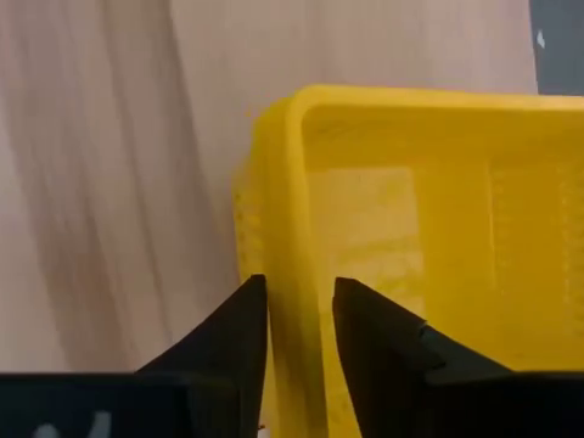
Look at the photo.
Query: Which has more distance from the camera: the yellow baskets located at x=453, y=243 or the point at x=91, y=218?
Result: It would be the yellow baskets located at x=453, y=243.
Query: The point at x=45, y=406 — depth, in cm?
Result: 3.3cm from the camera.
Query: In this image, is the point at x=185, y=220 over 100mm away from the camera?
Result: yes
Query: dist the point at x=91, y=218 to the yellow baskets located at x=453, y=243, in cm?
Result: The distance is about 18.7cm.
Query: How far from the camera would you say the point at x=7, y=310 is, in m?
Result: Maybe 0.170m.
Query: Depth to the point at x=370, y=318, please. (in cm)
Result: Somewhere near 8.0cm.
